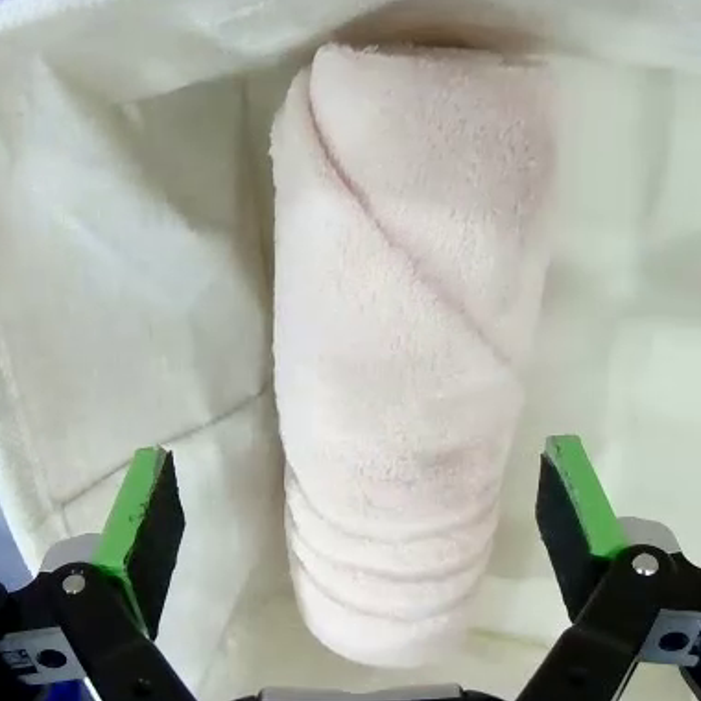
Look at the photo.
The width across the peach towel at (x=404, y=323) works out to 0.066m.
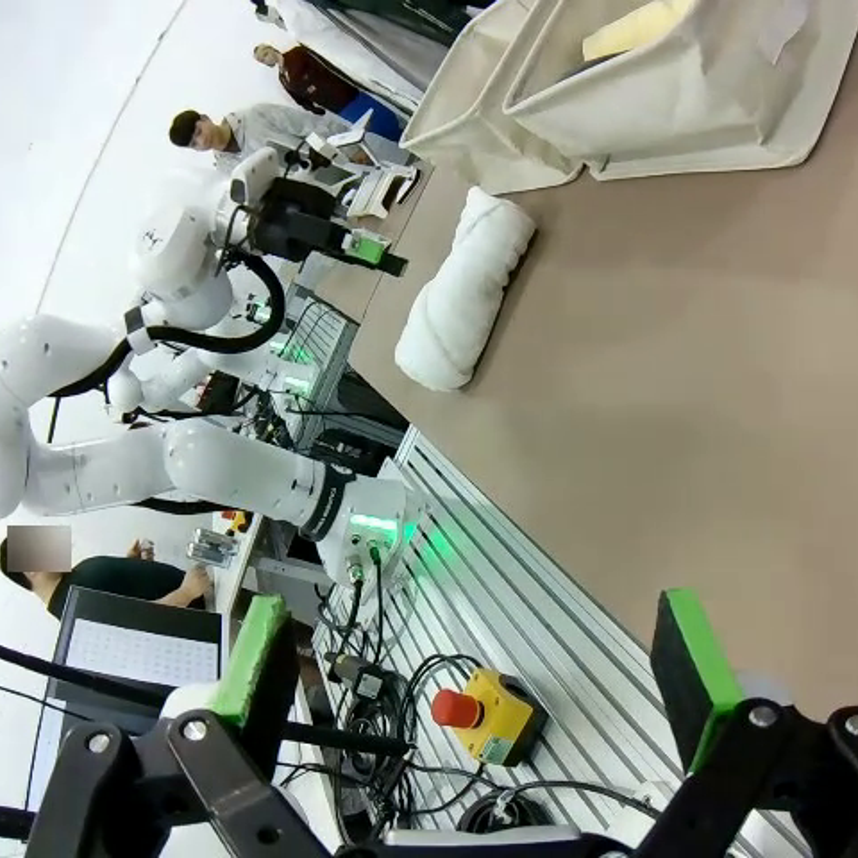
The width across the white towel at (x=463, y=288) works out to 0.074m.
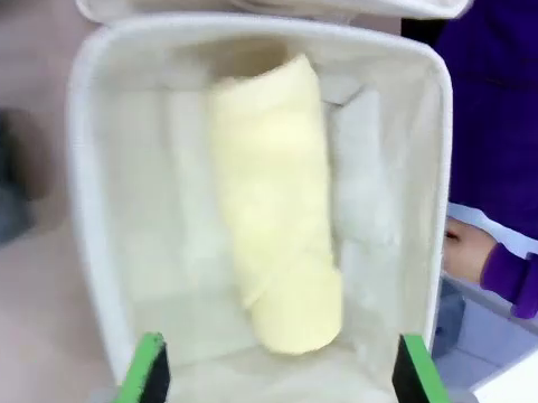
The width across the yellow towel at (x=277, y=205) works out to 0.077m.
